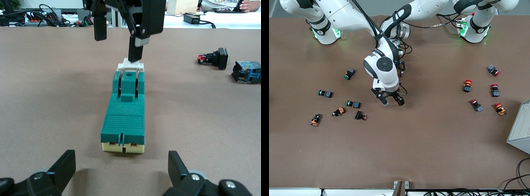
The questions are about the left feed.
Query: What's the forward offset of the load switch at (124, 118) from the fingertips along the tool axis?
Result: Approx. 0.3 inches.
